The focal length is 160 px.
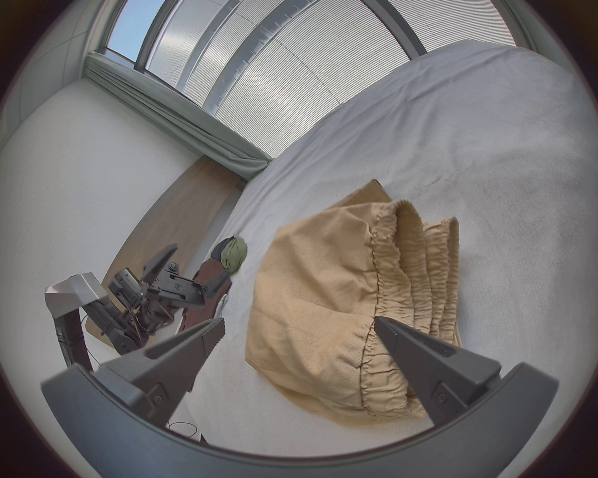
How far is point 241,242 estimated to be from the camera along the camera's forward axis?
1.701ft

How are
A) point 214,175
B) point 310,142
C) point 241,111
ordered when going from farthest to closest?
point 214,175 > point 241,111 > point 310,142

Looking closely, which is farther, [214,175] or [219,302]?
[214,175]

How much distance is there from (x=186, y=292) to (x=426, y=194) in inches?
14.36

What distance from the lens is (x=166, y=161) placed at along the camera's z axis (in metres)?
0.949

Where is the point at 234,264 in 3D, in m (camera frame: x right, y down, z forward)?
(-0.187, 0.073, 0.457)

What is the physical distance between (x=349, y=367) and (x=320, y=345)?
0.107 ft

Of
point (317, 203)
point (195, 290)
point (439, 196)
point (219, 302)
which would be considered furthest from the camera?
point (219, 302)

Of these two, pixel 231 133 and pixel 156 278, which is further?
pixel 231 133

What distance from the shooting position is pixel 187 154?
3.555 ft

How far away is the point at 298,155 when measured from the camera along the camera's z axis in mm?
679

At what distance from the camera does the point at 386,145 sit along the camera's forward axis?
9.99 inches

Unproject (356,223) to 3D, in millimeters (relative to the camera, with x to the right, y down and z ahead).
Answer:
(61, -17, 163)

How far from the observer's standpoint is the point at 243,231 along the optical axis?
606mm

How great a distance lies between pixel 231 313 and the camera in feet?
1.151

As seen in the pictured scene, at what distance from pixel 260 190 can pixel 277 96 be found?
73.4 centimetres

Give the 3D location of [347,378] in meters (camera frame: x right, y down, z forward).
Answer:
(0.035, 0.099, 0.091)

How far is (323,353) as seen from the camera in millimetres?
115

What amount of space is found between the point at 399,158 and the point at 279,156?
1020 millimetres

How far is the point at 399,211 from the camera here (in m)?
0.111

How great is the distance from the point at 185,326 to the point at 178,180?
1.030m

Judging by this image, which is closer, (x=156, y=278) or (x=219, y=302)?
(x=156, y=278)

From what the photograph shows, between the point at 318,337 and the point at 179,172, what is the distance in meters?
1.398
